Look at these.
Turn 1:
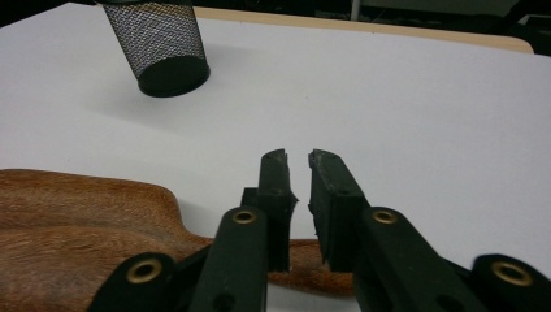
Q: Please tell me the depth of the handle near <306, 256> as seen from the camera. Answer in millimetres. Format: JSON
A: {"estimate_mm": 148}
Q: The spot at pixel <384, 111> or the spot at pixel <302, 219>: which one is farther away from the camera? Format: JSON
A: {"estimate": "spot at pixel <384, 111>"}
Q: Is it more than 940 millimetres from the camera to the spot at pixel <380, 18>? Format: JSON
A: {"estimate": true}
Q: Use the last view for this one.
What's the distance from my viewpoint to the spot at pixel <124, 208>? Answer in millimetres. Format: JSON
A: {"estimate_mm": 158}
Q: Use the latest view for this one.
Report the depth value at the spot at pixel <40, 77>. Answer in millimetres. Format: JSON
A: {"estimate_mm": 355}
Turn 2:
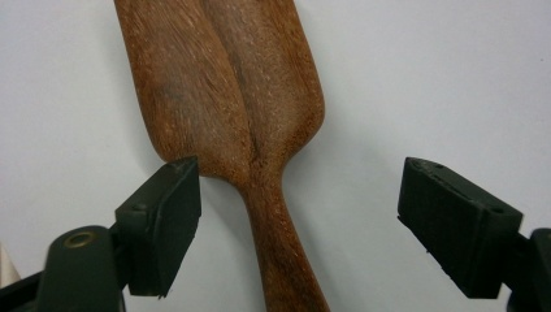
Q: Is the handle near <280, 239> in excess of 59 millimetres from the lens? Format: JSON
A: {"estimate": true}
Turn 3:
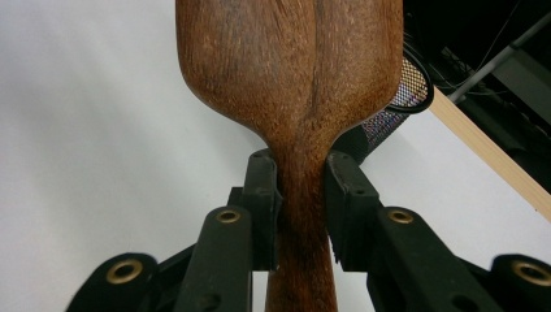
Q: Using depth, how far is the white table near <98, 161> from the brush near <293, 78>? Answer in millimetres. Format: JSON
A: {"estimate_mm": 196}
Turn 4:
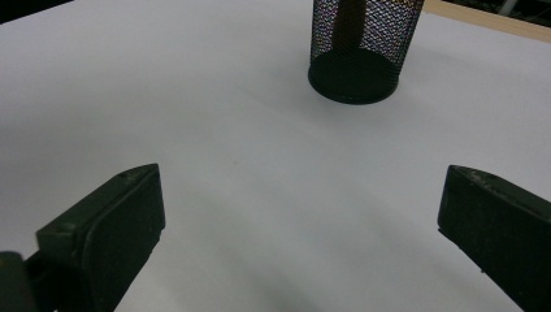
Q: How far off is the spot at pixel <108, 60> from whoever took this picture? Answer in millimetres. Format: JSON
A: {"estimate_mm": 305}
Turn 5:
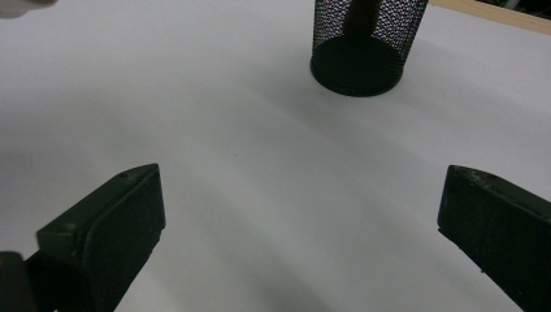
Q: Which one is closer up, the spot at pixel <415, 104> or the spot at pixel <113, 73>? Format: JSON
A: {"estimate": "spot at pixel <415, 104>"}
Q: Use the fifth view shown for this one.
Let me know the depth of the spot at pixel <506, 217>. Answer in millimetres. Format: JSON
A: {"estimate_mm": 67}
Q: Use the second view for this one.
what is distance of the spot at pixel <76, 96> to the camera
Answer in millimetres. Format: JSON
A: {"estimate_mm": 161}
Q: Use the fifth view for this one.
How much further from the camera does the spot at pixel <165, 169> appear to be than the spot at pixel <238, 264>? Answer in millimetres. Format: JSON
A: {"estimate_mm": 42}
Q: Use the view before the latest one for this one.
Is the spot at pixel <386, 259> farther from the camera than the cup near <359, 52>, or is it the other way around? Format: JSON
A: {"estimate": "cup near <359, 52>"}
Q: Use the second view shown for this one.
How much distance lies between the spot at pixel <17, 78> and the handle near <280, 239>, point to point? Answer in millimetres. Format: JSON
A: {"estimate_mm": 175}
